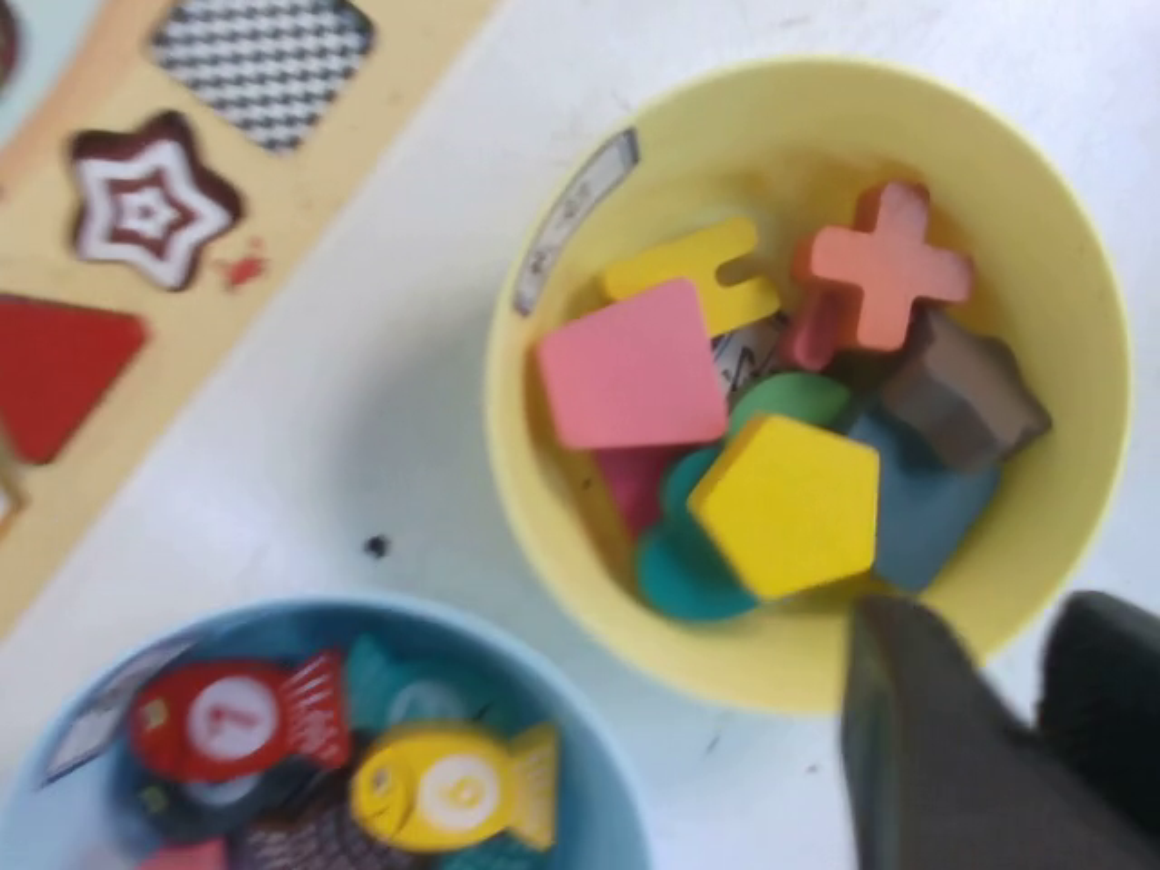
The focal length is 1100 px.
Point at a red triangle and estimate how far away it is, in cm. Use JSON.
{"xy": [53, 363], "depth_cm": 21.6}
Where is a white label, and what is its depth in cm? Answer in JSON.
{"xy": [571, 218], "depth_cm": 20.1}
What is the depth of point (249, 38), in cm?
22.9
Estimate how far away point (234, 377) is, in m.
0.237
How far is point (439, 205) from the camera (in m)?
0.241
